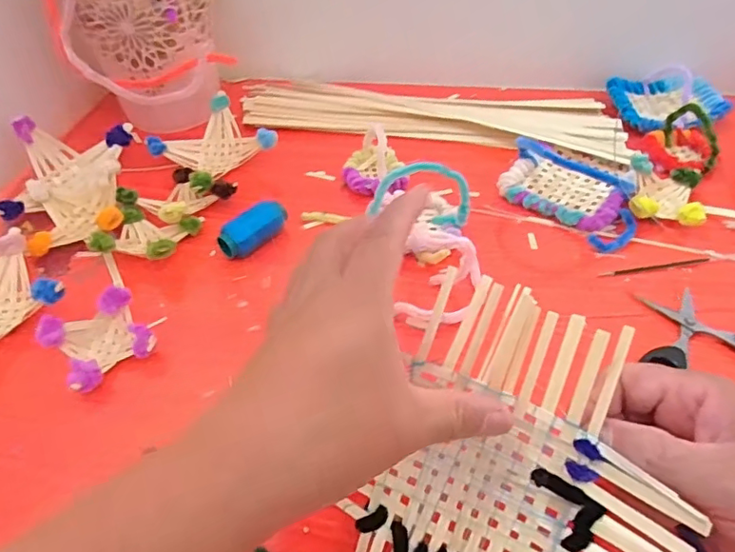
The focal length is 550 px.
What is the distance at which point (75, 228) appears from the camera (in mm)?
431

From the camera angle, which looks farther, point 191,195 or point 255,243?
point 191,195

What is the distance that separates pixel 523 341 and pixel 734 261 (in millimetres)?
240

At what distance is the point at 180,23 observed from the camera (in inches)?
17.72

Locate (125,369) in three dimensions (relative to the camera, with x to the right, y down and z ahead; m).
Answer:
(-0.152, 0.059, 0.341)

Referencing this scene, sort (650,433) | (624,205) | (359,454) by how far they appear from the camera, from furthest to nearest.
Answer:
(624,205) > (650,433) > (359,454)

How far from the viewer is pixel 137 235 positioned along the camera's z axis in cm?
41.5

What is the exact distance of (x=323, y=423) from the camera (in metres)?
0.185

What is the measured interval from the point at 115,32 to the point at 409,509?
42.1 cm

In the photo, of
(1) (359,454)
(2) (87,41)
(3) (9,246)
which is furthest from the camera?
(2) (87,41)

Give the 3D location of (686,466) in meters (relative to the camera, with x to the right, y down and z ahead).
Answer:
(0.121, 0.072, 0.208)

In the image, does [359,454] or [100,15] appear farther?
[100,15]

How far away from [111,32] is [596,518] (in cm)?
47.4

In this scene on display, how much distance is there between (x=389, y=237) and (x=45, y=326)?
0.229m

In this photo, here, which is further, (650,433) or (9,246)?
(9,246)

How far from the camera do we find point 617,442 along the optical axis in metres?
0.226

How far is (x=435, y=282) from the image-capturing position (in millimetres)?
379

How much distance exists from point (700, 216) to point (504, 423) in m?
0.274

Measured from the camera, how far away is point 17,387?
1.136 ft

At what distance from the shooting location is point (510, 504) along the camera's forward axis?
0.246 m

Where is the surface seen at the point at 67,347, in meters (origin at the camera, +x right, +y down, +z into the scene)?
(-0.183, 0.044, 0.332)

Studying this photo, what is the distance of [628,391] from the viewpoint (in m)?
0.245

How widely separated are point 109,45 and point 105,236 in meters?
0.180
